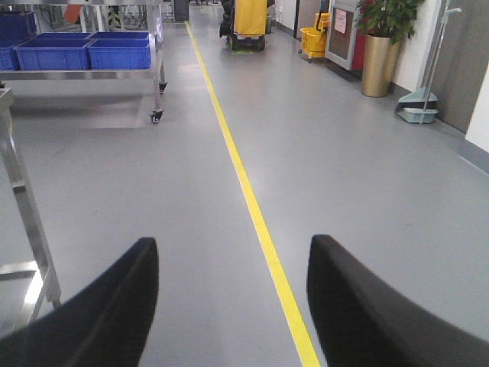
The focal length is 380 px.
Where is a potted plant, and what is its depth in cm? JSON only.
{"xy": [386, 21], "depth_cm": 324.8}
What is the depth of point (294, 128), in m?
2.858
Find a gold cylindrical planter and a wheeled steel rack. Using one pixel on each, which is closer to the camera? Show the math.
Gold cylindrical planter: pixel (380, 53), depth ≈ 337.6 cm
Wheeled steel rack: pixel (155, 73), depth ≈ 273.3 cm
Compare the depths: 273.3 < 337.6
Closer to the camera: wheeled steel rack
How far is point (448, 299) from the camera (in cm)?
141.1
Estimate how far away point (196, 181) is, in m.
2.118
